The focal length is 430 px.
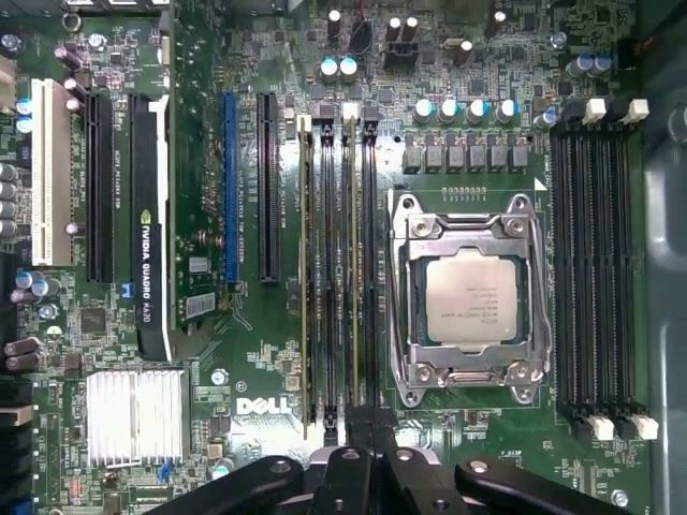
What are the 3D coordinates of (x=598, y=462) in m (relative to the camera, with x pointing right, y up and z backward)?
(0.127, -0.098, -0.207)

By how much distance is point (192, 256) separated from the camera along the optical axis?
153 millimetres

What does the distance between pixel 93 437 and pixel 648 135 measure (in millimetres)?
303

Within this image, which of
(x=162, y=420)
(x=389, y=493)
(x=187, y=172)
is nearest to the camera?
(x=389, y=493)

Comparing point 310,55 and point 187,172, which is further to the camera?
point 310,55

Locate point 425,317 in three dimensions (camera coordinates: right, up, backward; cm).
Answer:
(4.0, -2.5, -20.3)

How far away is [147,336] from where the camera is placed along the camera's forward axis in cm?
13.8

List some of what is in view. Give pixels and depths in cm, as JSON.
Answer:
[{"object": "CPU socket", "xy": [469, 295], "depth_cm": 20.1}]

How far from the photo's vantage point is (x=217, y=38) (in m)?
0.186

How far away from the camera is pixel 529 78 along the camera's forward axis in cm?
21.1

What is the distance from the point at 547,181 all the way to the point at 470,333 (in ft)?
0.279

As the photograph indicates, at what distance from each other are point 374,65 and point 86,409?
0.720 feet

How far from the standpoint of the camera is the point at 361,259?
20.7cm

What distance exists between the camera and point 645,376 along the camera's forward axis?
207mm

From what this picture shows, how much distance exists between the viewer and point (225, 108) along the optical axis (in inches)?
7.85

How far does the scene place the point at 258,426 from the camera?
8.10 inches

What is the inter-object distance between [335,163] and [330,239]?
0.037 m

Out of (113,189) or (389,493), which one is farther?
(113,189)
